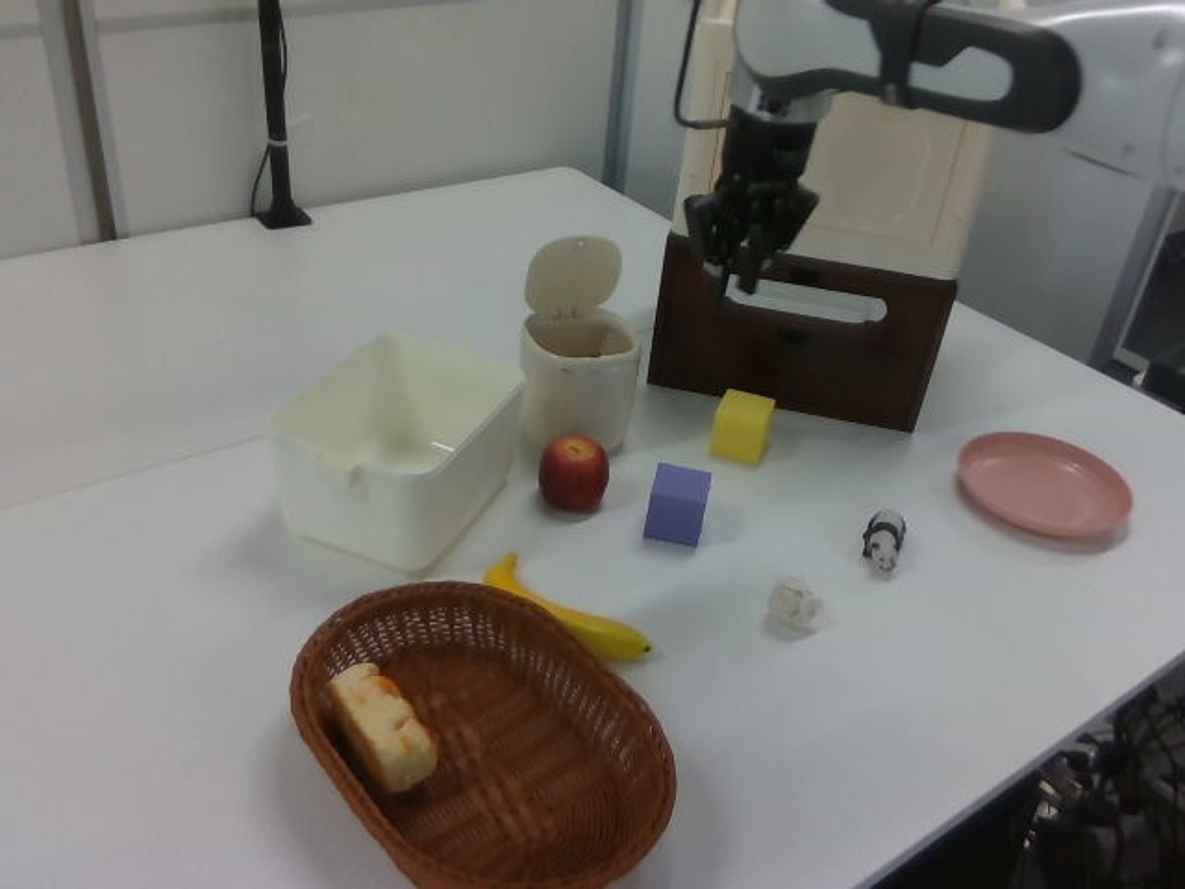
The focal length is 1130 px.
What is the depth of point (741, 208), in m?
0.99
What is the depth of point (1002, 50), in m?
0.66
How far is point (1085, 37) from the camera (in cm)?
64.3
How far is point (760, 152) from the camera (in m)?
0.94
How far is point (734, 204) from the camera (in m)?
0.98
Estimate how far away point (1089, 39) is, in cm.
64.2
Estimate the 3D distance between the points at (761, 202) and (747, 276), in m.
0.09
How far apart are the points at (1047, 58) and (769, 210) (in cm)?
36.9
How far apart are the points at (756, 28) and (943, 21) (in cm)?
13.5
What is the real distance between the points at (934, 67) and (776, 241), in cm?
35.3
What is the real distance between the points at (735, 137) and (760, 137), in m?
0.02
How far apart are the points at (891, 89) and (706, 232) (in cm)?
28.2
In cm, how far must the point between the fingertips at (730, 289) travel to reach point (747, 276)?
2.0
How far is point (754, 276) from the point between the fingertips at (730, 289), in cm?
2.6
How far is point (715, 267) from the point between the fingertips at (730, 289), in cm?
4.2
